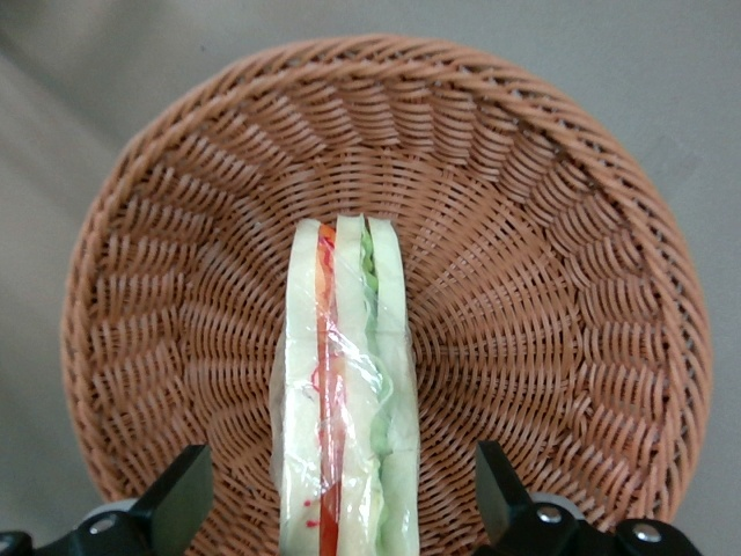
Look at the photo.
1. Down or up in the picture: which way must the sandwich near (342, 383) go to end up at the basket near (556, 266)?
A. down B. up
B.
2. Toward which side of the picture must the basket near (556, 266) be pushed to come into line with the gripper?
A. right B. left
B.
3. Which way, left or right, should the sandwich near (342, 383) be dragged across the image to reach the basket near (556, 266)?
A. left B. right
B.
